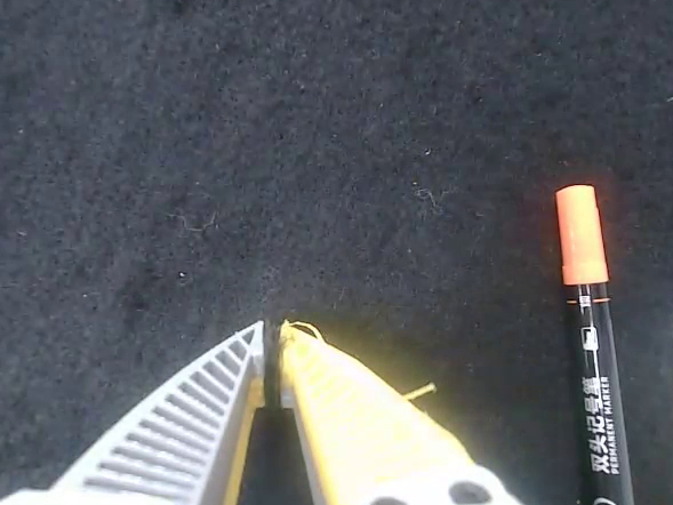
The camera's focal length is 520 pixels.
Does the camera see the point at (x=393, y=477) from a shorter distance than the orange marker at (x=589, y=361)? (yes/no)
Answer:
yes
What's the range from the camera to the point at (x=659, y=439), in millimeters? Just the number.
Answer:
146
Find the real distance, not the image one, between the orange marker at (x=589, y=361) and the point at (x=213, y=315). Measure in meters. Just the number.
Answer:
0.101
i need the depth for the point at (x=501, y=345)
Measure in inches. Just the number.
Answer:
5.7
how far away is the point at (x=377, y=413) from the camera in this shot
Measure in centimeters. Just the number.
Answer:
9.6
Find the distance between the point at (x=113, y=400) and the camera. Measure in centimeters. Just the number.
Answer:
13.1
